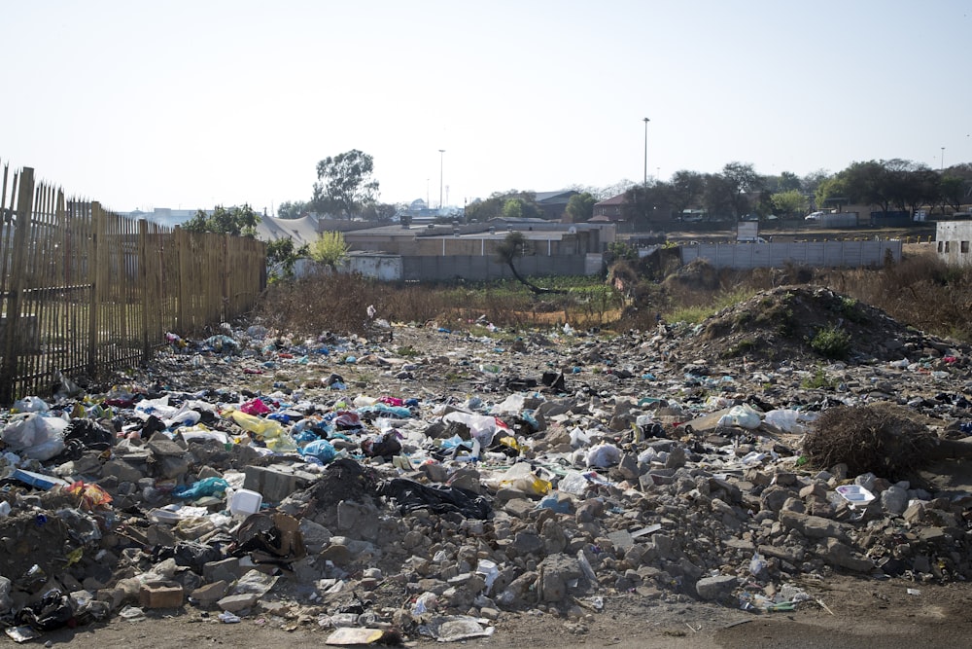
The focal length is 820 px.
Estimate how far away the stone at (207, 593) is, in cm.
405.1
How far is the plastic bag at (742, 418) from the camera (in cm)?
752.0
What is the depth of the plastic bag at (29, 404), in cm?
637.9
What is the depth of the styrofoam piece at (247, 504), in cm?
482.0
